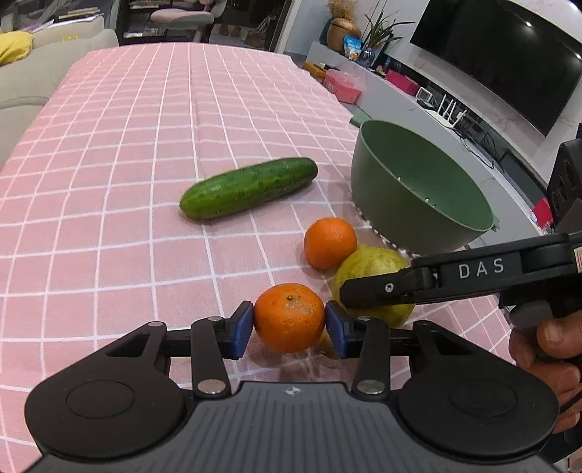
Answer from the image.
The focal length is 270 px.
Operator: hey which is further back, the point at (488, 239) or the small orange at (289, 317)
Robot: The point at (488, 239)
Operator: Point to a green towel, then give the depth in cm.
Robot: Not in view
